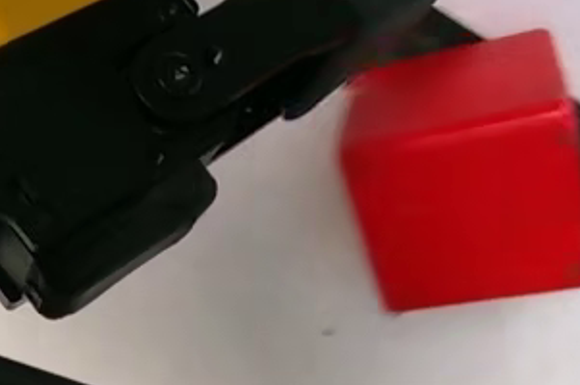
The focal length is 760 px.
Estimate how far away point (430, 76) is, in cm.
17.6
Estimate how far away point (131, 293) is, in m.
0.264
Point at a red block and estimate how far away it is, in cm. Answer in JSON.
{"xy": [461, 158], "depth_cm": 15.0}
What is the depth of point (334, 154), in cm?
21.5
